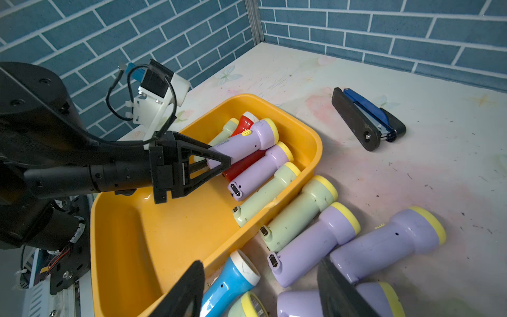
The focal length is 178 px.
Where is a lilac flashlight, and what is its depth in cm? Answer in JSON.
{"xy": [246, 139], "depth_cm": 30.0}
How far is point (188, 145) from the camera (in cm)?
22.5
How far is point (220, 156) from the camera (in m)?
0.258
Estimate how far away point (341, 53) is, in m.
0.548
